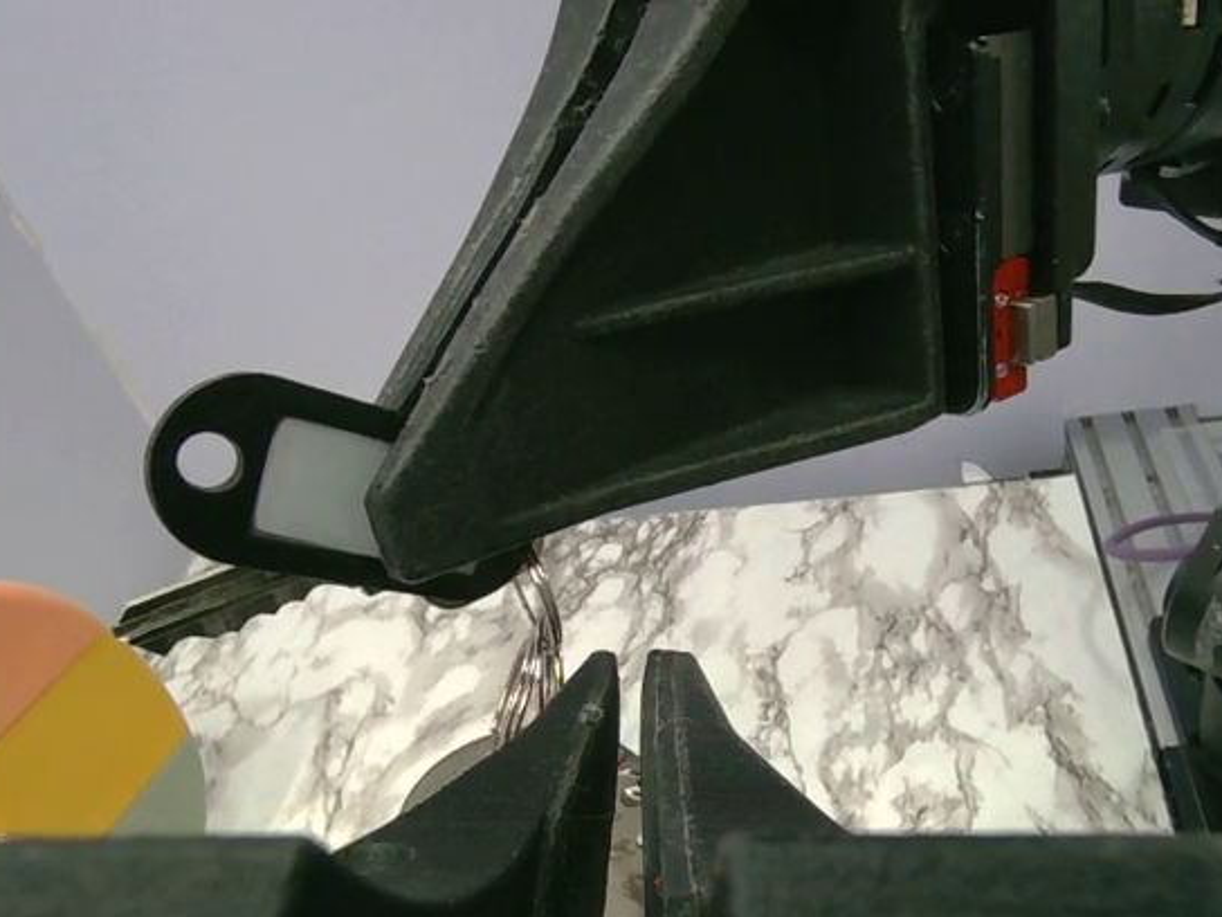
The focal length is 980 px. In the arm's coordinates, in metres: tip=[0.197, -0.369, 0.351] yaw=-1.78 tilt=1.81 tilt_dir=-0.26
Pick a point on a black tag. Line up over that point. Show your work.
Black tag: pixel (270, 475)
Going straight down, the gripper lands at: (632, 672)
Gap right in the picture ≈ -0.030 m
Gap up in the picture ≈ -0.013 m, ignoring height (the point only appears above the landing spot because of the viewpoint)
Picture right, in the arm's axes = (cos(yaw), sin(yaw)) = (cos(-1.78), sin(-1.78)) = (-0.208, -0.978)
Picture up, in the arm's axes = (-sin(yaw), cos(yaw)) = (0.978, -0.208)
Move = gap right · picture right + gap up · picture up = -0.030 · (-0.208, -0.978) + (-0.013) · (0.978, -0.208) = (-0.006, 0.032) m
New position = tip + move = (0.197, -0.369) + (-0.006, 0.032) = (0.191, -0.337) m
Length of the move = √((-0.006)² + 0.032²) = 0.033 m
Already lined up (within 0.02 m)? 0.033 ≥ 0.02, so no
